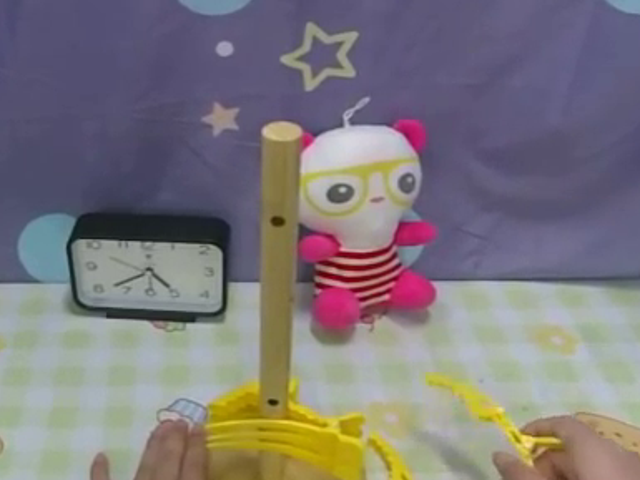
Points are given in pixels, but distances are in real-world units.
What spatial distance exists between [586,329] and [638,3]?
12.32 inches

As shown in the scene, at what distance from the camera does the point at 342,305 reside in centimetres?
72.7

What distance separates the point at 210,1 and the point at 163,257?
24.9cm

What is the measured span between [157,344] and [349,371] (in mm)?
170

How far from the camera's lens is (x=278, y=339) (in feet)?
1.589

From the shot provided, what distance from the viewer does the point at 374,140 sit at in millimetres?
703

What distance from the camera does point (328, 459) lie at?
1.787ft

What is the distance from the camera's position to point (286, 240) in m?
0.431

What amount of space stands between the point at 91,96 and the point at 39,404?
11.72 inches

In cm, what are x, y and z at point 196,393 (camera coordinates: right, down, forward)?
(-10.5, 14.5, 67.2)

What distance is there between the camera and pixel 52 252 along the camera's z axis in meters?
0.748

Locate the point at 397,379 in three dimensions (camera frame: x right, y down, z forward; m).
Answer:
(0.062, 0.130, 0.700)

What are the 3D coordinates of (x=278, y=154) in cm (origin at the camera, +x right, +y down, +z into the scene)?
(-2.1, -4.6, 38.7)

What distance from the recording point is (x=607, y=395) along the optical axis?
0.713 meters

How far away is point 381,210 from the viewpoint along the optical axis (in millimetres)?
696

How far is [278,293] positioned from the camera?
0.454 metres
